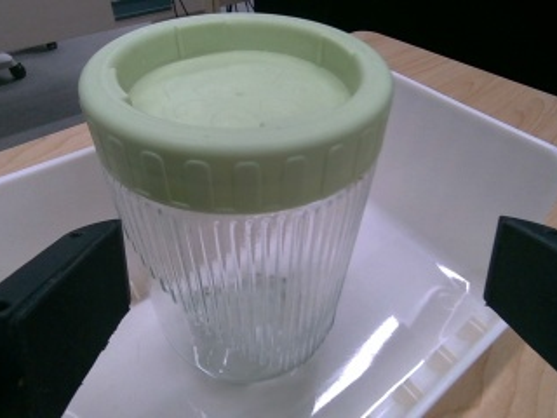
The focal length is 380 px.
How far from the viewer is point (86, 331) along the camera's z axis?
72 millimetres

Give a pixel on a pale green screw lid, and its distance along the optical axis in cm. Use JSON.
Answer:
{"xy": [237, 96], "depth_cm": 10.4}

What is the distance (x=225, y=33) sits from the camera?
12.3 cm

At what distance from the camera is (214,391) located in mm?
171

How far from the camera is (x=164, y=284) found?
109 millimetres

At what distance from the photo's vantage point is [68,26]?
1.172 meters

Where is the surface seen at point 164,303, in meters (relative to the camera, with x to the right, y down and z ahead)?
(-0.037, 0.030, 0.120)

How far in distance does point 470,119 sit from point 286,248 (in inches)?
5.56

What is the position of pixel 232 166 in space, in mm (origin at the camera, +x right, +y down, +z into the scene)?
(-9, -8, 72)

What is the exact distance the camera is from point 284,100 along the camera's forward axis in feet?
0.338

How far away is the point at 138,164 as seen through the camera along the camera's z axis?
0.076 m

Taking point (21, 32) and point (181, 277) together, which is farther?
point (21, 32)

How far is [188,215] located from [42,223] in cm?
10.5

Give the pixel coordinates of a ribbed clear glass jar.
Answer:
(241,288)

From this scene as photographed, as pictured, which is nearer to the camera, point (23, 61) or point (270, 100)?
point (270, 100)

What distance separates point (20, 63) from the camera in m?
1.608

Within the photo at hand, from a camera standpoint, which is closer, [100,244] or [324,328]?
[100,244]

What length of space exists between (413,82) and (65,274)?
0.194 m

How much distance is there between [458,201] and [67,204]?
0.635 ft

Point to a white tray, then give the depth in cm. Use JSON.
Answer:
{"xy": [455, 166], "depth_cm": 20.3}
